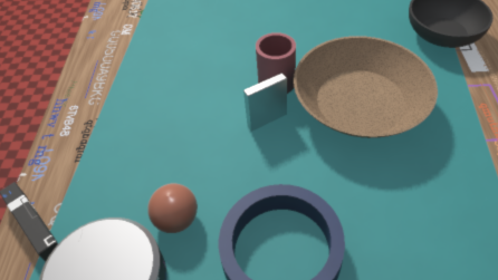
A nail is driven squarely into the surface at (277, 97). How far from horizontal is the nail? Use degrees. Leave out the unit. 0
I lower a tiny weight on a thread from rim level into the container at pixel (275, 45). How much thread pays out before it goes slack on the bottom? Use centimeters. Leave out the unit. 5.1
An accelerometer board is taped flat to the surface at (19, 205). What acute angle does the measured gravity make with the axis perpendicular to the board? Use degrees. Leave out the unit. 0
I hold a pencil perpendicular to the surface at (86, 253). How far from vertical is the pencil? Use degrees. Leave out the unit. 0
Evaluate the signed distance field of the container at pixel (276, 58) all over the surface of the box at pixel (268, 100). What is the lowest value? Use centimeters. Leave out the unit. 2.0
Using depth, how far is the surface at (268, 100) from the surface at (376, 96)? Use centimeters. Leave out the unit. 11.7
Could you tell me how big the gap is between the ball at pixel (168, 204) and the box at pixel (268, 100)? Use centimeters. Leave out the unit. 9.2
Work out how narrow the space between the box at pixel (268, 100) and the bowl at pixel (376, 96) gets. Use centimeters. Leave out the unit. 0.8
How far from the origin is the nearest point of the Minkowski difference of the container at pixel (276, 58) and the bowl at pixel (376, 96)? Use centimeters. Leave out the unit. 0.4
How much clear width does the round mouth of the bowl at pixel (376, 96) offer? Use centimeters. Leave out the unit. 13.3
